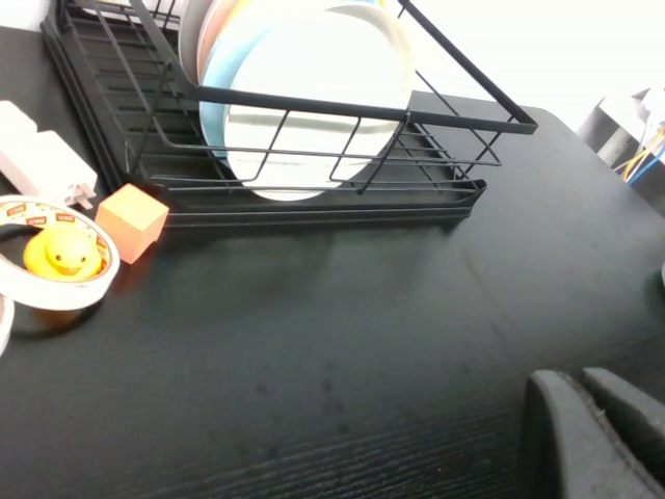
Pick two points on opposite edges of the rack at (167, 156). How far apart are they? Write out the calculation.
Actual size ≈ 46.3 cm
Edge pixels: (80, 115), (527, 115)
Apparent size = 527 - 80 = 447 px
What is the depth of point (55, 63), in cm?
62.9
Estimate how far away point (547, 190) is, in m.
0.918
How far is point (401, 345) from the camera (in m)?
0.541
